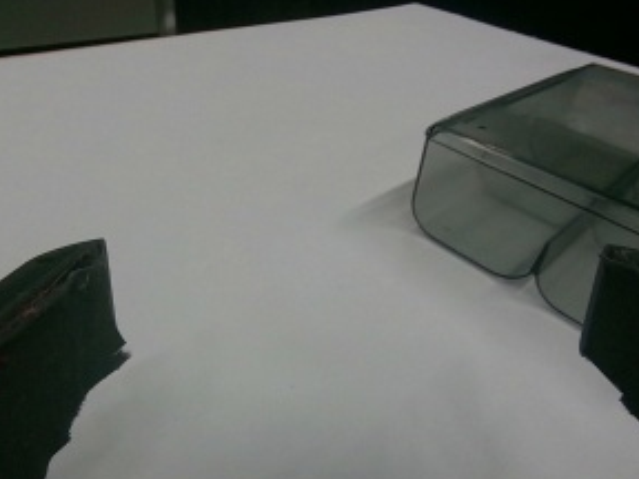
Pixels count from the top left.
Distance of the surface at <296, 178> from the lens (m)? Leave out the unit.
0.251
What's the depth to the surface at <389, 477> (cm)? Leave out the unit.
12.9
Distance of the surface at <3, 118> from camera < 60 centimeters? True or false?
True.
